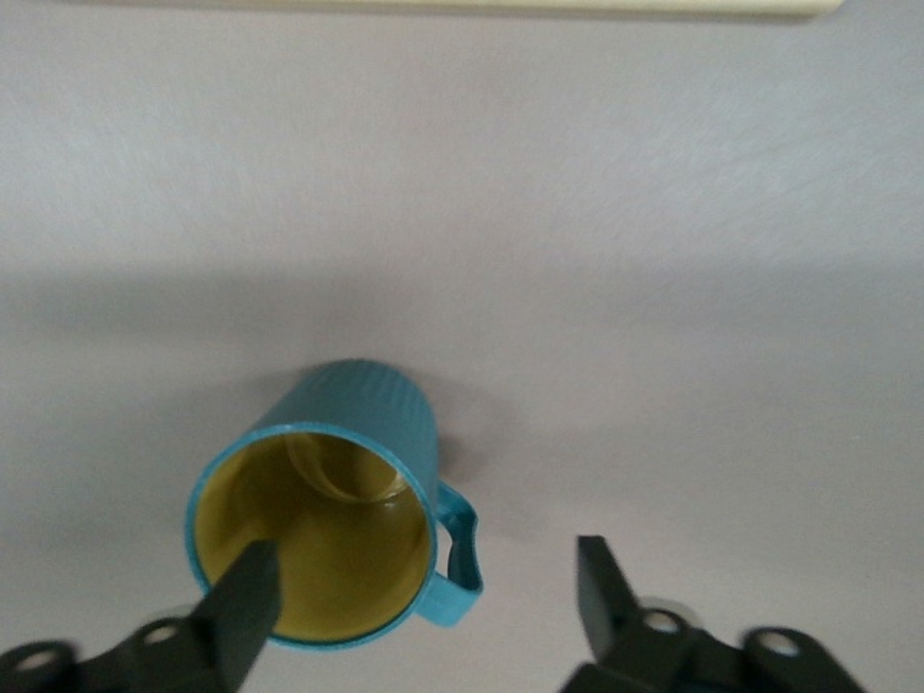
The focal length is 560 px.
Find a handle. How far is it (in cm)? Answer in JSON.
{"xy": [451, 595], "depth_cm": 21.4}
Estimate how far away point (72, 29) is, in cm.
23.7
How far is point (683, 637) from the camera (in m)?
0.103
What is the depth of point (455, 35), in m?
0.238
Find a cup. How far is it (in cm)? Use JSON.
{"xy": [332, 477], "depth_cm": 26.1}
